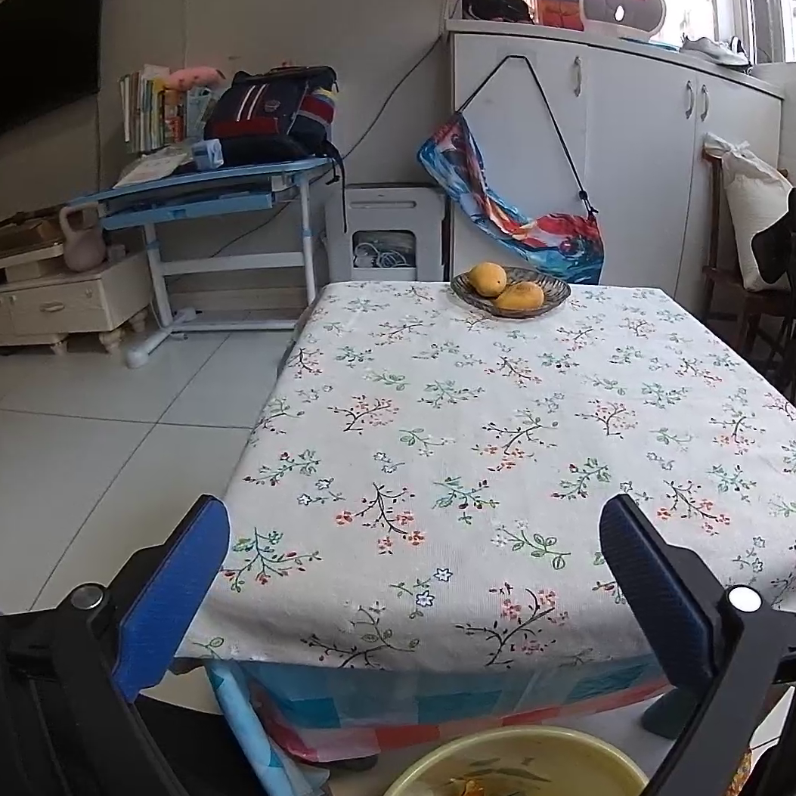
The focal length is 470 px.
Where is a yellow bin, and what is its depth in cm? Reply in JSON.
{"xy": [565, 749], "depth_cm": 26.9}
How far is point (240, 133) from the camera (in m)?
1.026
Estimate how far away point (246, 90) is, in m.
1.044
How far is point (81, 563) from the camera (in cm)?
66.4
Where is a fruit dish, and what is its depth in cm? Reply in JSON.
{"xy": [512, 292], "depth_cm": 53.5}
